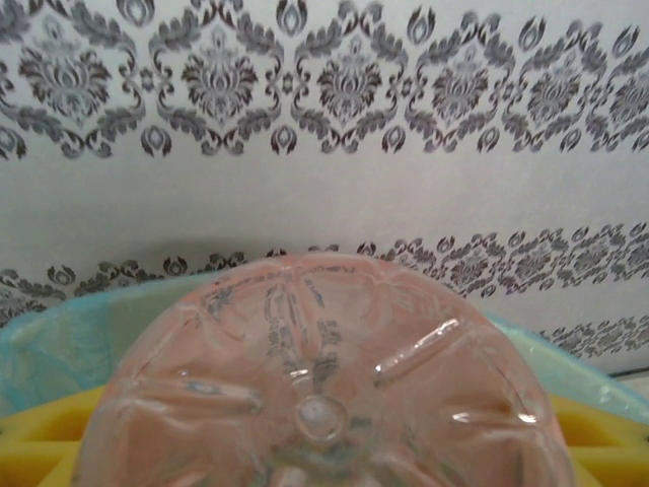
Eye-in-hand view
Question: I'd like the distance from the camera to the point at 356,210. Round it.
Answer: 24 centimeters

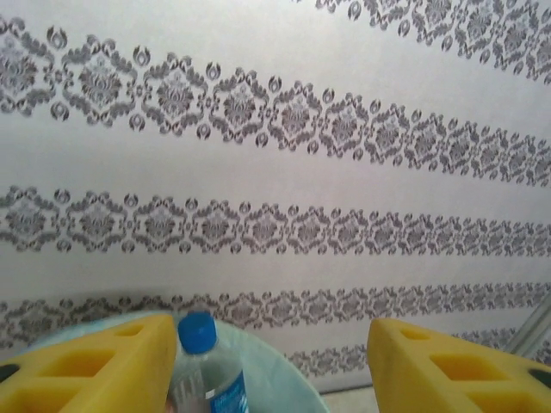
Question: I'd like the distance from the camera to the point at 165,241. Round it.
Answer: 37 centimeters

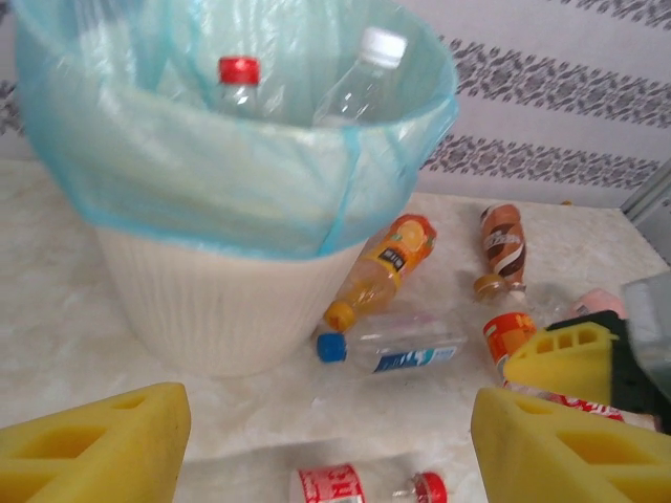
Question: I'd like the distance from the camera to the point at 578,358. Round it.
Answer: 23 centimeters

